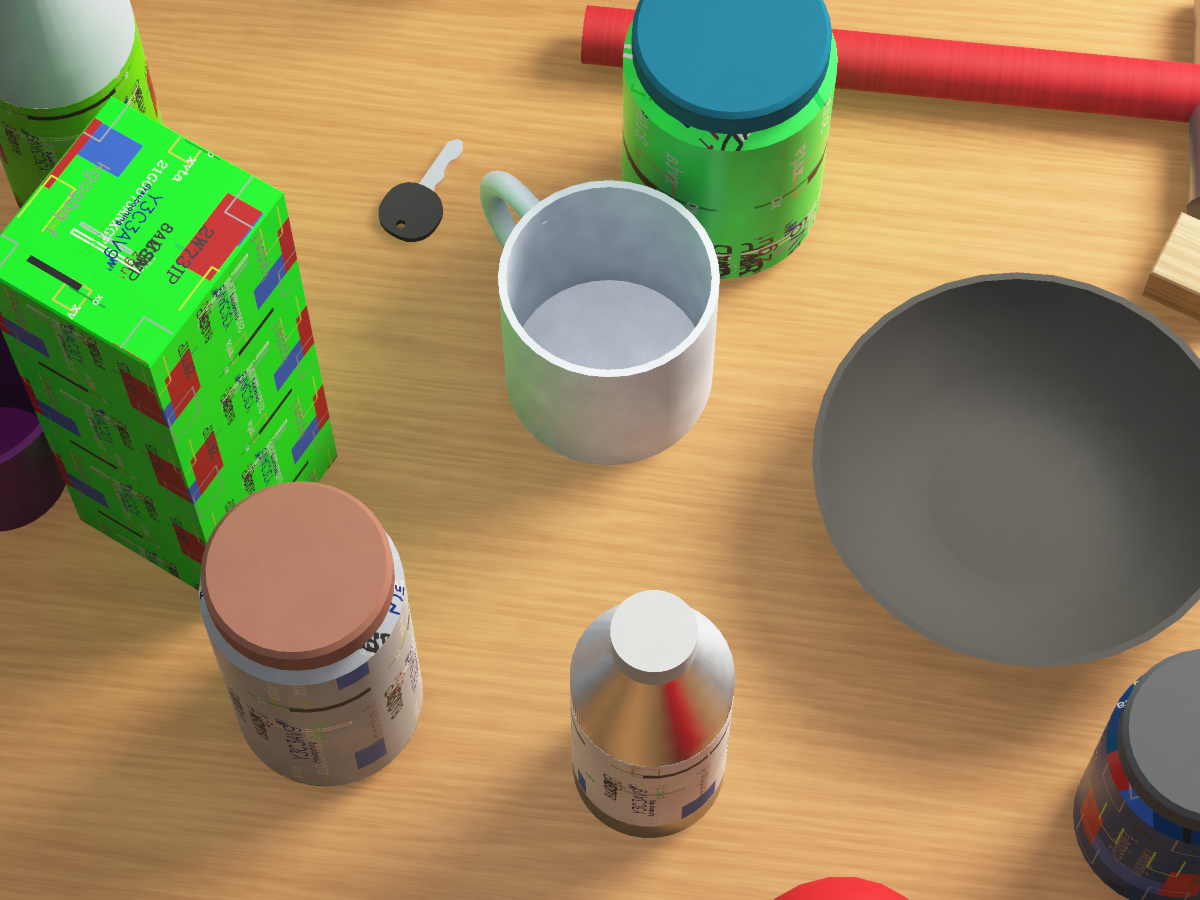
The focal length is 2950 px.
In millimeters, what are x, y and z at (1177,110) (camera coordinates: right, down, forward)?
(243, -143, 1240)

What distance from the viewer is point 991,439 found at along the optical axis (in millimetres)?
1192

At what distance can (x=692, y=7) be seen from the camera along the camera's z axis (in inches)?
44.41

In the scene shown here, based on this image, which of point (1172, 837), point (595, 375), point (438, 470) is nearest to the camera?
point (1172, 837)

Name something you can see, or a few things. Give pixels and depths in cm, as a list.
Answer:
- jar (312, 632): 101.3 cm
- bottle (650, 715): 102.5 cm

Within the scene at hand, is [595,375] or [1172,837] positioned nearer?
[1172,837]

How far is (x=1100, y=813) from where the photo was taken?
3.528 feet

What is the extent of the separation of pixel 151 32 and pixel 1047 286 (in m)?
0.402

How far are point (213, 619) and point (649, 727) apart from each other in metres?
0.156

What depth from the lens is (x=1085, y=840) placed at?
1.108 metres

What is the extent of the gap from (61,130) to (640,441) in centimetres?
25.7

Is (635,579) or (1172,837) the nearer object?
(1172,837)

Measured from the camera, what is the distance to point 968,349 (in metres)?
1.194

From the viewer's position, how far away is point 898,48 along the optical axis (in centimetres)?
124.3

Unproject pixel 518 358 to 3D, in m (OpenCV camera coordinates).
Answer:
(-0.032, -0.036, 1.145)

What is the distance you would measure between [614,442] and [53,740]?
9.77 inches

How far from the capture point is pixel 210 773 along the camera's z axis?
1.139 meters

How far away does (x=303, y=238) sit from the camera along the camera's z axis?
4.052ft
